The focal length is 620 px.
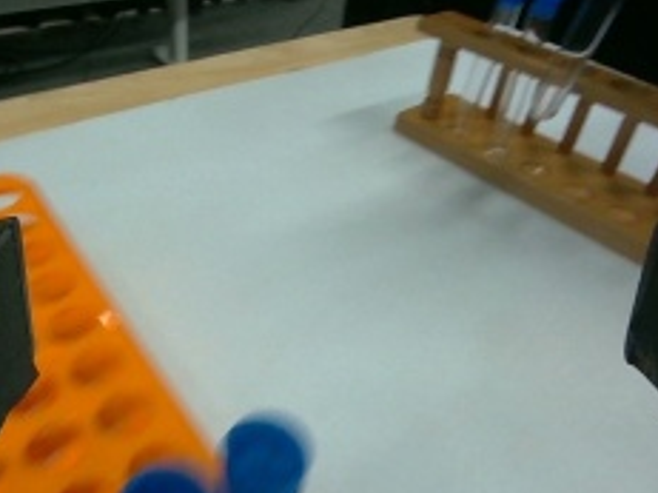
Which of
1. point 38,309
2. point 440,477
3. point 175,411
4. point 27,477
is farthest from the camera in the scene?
point 440,477

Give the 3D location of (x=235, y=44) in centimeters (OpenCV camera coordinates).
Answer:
(-33.5, -71.9, 214.9)

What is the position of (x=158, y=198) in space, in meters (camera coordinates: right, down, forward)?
(-0.102, -0.029, 0.361)

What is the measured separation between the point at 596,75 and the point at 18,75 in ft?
6.008

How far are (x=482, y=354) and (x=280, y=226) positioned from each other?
13.0 centimetres

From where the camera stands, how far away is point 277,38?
7.359 ft

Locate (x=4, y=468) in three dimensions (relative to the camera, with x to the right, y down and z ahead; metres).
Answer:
(-0.093, 0.064, 0.171)

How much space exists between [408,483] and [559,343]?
0.116 m

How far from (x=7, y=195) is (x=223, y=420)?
0.485 ft

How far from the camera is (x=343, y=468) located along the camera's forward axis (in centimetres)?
24.3

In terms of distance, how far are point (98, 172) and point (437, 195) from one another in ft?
0.704

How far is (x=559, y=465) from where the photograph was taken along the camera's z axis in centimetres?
25.9

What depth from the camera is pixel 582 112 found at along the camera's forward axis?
0.416 metres

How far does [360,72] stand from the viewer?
542 mm

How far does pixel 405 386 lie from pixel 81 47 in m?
2.045

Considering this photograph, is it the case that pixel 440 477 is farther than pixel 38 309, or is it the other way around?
pixel 440 477

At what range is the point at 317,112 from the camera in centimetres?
47.1

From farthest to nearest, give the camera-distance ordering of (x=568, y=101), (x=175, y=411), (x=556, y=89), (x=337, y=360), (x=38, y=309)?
(x=568, y=101) > (x=556, y=89) > (x=337, y=360) > (x=38, y=309) > (x=175, y=411)

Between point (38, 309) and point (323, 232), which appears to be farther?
point (323, 232)

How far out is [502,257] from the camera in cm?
36.0

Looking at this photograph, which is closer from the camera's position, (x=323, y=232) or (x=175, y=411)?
(x=175, y=411)

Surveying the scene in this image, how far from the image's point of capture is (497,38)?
1.291ft

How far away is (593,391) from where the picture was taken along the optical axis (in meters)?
0.292
